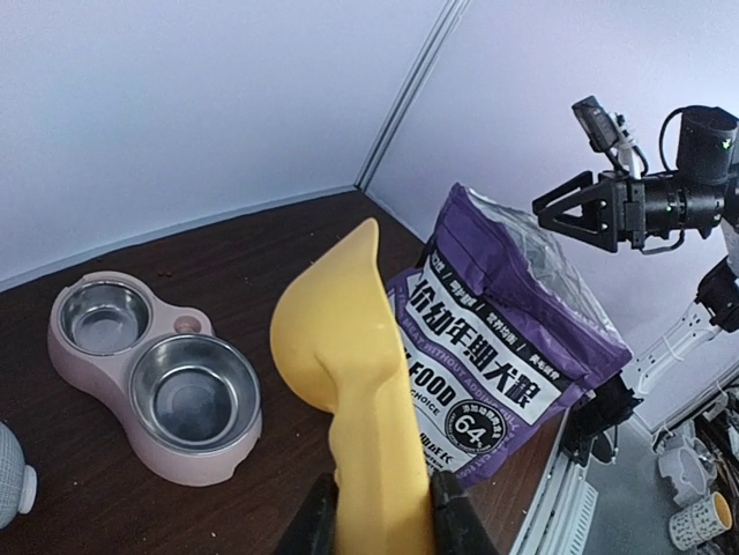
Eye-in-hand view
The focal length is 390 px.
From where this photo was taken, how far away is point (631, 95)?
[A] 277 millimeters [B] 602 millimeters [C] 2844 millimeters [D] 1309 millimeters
B
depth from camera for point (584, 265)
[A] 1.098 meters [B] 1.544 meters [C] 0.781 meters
C
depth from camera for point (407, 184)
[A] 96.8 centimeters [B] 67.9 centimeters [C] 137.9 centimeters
A
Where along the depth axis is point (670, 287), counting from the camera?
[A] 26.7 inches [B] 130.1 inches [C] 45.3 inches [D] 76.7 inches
A
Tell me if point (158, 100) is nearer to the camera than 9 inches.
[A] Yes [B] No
B
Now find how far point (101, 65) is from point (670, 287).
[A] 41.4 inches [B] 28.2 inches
A
